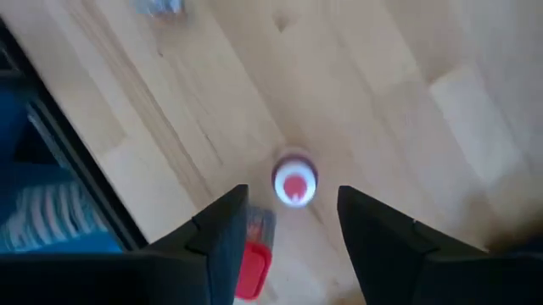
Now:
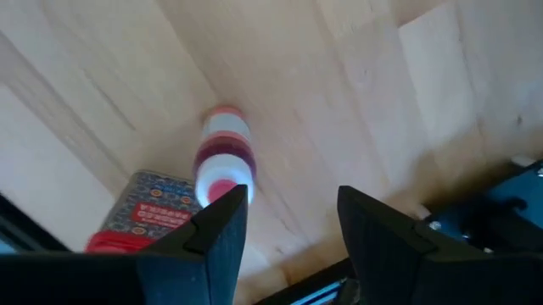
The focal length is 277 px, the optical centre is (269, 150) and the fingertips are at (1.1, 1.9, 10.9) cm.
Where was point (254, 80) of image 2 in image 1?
[315, 126]
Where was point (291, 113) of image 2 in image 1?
[346, 153]
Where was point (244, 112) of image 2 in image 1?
[308, 151]
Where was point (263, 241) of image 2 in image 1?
[322, 273]
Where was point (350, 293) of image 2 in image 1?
out of view
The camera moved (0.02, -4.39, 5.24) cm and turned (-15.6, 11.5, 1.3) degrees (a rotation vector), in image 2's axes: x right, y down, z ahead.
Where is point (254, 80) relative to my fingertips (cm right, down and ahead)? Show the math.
Same point in image 1: (315, 126)
Lens distortion: small
Without the rotation = (315, 126) rotated by (15.6, -11.5, -1.3) degrees = (258, 46)
Shift in y = 46 - 80 = -34 px
Pixels from centre = 46 - 150 = -104 px
Depth = (focal length × move down - pixels from centre × move ahead) / shift = (277 × (-4.39) - (-104) × 5.24) / (-34) = (-1216.03 - (-544.96)) / (-34) = -671.07 / (-34) = 19.7 cm
Right of the camera = (x - centre x) × depth / focal length = (254 - 269) × 19.7 / 277 = -1.1 cm
Down from the camera = (y - centre y) × depth / focal length = (80 - 150) × 19.7 / 277 = -5.0 cm
Offset = (right, down, depth) - fingertips = (-1.1, -5.0, 19.7) - (1.1, 1.9, 10.9) = (-2.2, -6.9, 8.8) cm
Would the fingertips close on that exact spot? no
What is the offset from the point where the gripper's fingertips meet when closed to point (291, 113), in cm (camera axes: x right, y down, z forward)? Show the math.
Same point in image 1: (346, 153)
Lens distortion: small
Without the rotation = (346, 153) rotated by (15.6, -11.5, -1.3) degrees = (289, 76)
Shift in y = 76 - 113 = -37 px
Pixels from centre = 76 - 150 = -74 px
Depth = (focal length × move down - pixels from centre × move ahead) / shift = (277 × (-4.39) - (-74) × 5.24) / (-37) = (-1216.03 - (-387.76)) / (-37) = -828.27 / (-37) = 22.4 cm
Right of the camera = (x - centre x) × depth / focal length = (291 - 269) × 22.4 / 277 = 1.8 cm
Down from the camera = (y - centre y) × depth / focal length = (113 - 150) × 22.4 / 277 = -3.0 cm
Offset = (right, down, depth) - fingertips = (1.8, -3.0, 22.4) - (1.1, 1.9, 10.9) = (0.7, -4.9, 11.5) cm
Would the fingertips close on that exact spot? no
